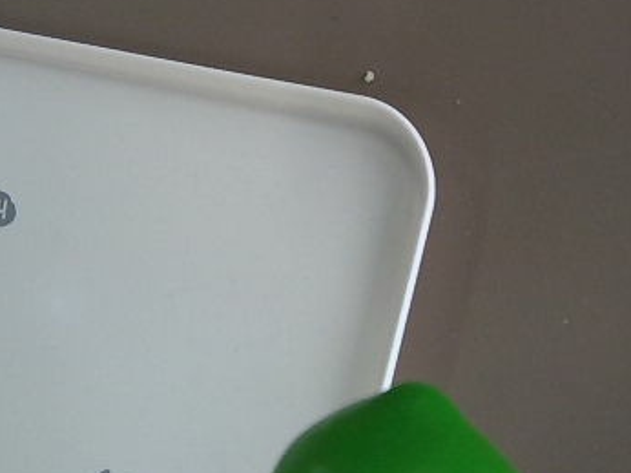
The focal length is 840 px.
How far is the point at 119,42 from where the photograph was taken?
36.4cm

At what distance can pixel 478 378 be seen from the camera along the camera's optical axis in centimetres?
29.6

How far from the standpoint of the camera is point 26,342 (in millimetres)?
372

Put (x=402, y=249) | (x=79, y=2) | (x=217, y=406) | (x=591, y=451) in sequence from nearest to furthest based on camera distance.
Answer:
(x=591, y=451), (x=402, y=249), (x=217, y=406), (x=79, y=2)

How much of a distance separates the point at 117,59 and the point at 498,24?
16.1 cm

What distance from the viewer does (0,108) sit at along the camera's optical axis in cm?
38.6

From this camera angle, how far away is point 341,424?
139 mm

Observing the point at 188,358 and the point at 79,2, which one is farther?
the point at 79,2

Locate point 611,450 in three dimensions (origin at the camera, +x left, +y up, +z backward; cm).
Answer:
(-9.6, -6.9, -27.8)

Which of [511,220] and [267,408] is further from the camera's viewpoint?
[267,408]

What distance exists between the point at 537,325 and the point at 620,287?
0.099 feet

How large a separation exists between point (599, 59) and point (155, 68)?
17.6 cm

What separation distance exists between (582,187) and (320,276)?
10.0 centimetres

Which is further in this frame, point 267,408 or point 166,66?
point 166,66

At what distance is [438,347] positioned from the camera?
11.87 inches

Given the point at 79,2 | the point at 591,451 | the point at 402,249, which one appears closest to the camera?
the point at 591,451

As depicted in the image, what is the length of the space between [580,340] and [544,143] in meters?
0.07

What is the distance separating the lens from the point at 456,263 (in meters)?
0.30

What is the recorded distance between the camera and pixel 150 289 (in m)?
0.35

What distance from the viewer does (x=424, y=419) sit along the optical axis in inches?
5.36

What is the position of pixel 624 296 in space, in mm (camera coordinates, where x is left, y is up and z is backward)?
(-101, -20, -278)

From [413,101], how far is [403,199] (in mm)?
37

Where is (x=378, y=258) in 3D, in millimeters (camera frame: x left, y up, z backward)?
(-23, -8, -310)
